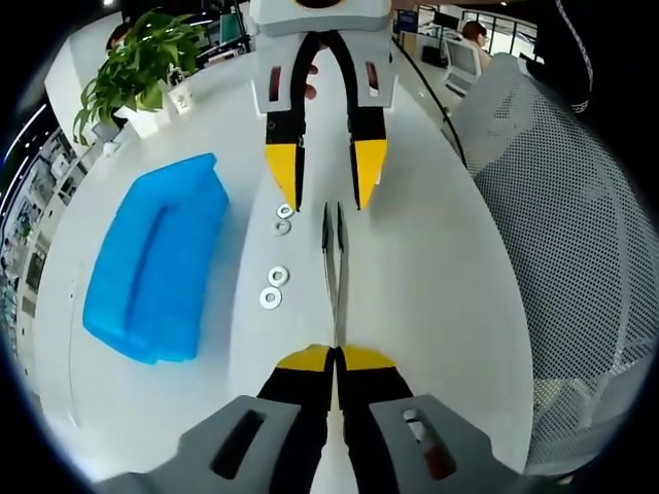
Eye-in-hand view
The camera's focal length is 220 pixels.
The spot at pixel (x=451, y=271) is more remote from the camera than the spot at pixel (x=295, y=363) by 6 cm.
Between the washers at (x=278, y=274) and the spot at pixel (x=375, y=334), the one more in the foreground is the spot at pixel (x=375, y=334).
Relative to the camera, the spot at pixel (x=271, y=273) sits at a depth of 15 cm.
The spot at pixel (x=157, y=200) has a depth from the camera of 18 cm.
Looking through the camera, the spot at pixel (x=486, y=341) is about 12 cm away.
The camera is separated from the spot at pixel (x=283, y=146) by 12 cm.
